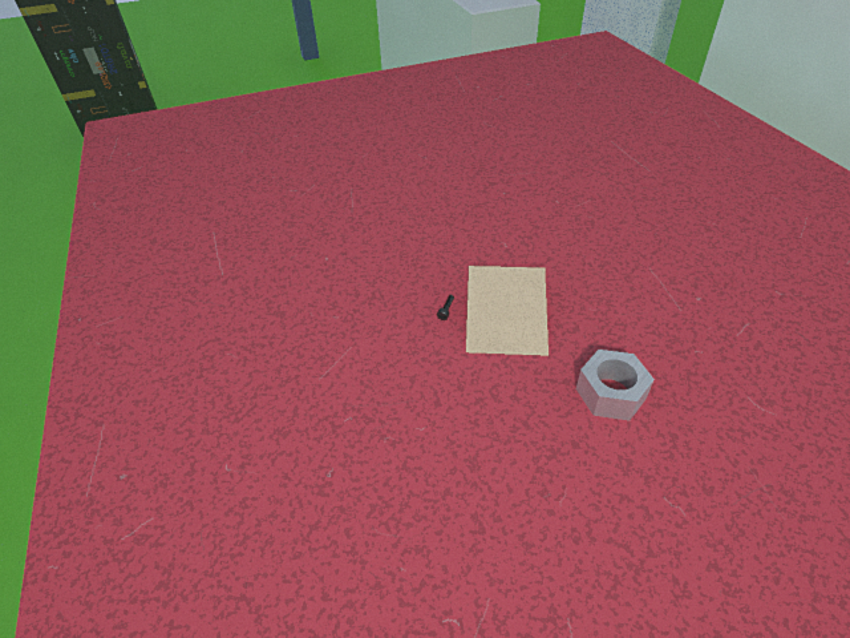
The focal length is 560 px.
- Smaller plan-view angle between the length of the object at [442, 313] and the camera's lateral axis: 70°
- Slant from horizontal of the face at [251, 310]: 0°
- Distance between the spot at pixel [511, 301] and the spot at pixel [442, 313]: 43 millimeters
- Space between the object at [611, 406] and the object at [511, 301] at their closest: 25 millimeters
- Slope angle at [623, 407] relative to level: 89°
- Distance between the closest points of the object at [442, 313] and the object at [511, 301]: 9 millimeters
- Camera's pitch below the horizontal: 45°
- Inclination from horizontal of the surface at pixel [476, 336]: 16°
